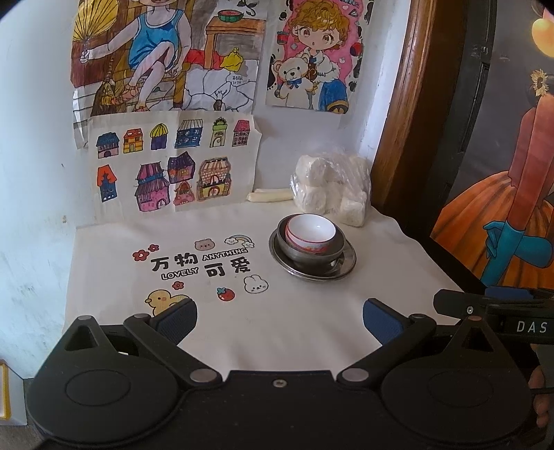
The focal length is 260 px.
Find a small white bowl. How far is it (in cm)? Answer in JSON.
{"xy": [312, 233], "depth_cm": 46.0}
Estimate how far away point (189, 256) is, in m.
0.454
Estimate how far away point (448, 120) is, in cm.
63.4
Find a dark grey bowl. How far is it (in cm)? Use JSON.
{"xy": [335, 249], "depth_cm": 44.7}
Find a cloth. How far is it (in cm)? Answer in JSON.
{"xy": [298, 324], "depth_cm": 37.6}
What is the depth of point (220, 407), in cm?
4.8
